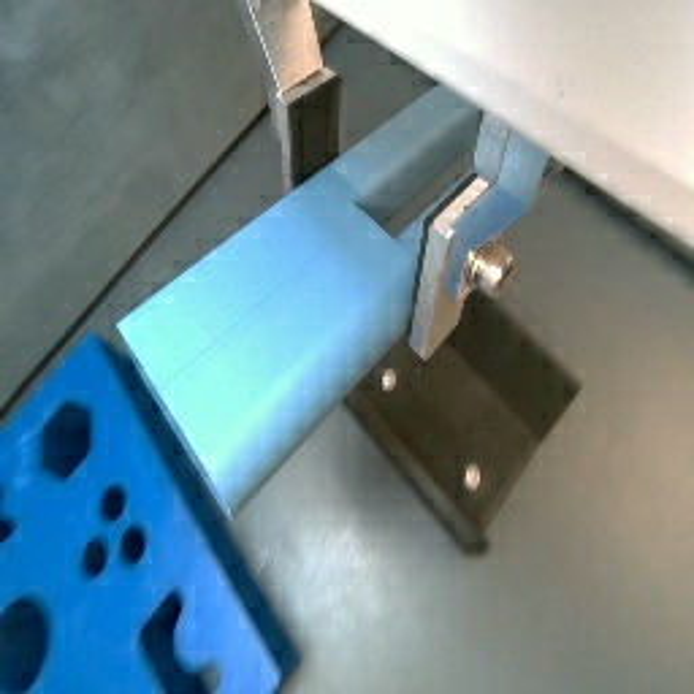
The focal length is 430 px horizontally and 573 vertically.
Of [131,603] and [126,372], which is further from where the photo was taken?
[126,372]

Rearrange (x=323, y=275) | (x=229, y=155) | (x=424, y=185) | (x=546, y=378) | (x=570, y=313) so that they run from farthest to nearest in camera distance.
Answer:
1. (x=229, y=155)
2. (x=570, y=313)
3. (x=546, y=378)
4. (x=424, y=185)
5. (x=323, y=275)

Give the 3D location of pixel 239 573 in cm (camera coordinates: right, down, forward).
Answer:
(-6.5, 11.0, 27.8)

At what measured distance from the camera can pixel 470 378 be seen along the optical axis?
30.3cm

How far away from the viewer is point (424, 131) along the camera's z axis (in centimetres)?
17.2

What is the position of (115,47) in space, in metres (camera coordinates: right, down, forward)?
(-0.183, -0.186, 0.344)

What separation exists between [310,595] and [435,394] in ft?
0.444

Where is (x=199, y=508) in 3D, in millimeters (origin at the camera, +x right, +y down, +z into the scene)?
(-94, 80, 284)

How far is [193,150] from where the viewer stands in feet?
1.262

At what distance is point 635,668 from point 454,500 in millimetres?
123

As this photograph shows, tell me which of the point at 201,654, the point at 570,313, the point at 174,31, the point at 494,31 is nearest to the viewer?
the point at 494,31

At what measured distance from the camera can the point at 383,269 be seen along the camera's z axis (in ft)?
0.441

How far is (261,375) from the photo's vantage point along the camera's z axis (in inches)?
4.45

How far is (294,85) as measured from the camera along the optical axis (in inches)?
5.43

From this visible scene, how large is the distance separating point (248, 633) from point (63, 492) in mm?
148

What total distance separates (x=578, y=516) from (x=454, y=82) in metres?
0.268

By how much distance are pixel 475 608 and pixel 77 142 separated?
40.2 centimetres

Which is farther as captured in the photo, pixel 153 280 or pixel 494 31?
pixel 153 280

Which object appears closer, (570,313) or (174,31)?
(570,313)

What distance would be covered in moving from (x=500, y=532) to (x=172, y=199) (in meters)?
0.340

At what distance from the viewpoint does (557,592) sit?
265 millimetres

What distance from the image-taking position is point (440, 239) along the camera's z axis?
0.360ft

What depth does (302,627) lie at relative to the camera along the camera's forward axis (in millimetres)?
284
